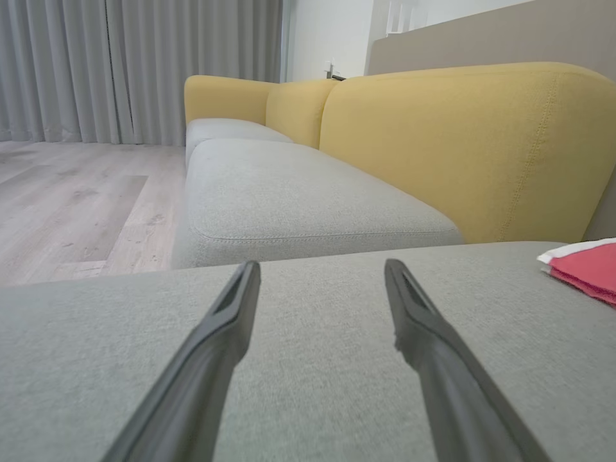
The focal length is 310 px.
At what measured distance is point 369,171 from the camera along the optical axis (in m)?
1.10

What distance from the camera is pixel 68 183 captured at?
1761 millimetres

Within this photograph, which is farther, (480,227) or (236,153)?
(236,153)

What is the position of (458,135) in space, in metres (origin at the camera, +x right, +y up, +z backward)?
(0.358, 0.229, -0.740)

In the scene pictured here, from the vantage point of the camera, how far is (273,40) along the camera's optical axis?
3.22 meters

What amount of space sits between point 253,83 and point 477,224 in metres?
2.34

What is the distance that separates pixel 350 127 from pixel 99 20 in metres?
2.80

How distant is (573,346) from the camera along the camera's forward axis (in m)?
0.22

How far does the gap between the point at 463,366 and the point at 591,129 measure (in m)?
0.78

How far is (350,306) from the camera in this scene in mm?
253

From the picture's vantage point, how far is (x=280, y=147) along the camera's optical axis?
4.066 ft

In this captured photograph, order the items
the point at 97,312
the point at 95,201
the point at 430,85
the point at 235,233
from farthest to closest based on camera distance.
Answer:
the point at 95,201
the point at 430,85
the point at 235,233
the point at 97,312

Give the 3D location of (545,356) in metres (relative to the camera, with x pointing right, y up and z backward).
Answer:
(0.170, -0.090, -0.209)

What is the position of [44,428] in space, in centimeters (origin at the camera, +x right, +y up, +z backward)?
(-12.4, -9.3, -14.1)

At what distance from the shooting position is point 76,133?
9.681 ft

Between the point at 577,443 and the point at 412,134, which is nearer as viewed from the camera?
the point at 577,443

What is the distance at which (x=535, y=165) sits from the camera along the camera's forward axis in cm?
59.6

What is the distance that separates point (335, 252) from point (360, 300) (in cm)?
26.8

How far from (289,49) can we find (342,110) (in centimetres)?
206.7

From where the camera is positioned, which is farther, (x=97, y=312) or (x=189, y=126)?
(x=189, y=126)

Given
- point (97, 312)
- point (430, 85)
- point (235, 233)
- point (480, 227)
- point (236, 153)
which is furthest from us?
point (236, 153)

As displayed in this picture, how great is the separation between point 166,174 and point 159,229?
96.5 cm

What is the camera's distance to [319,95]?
1584mm
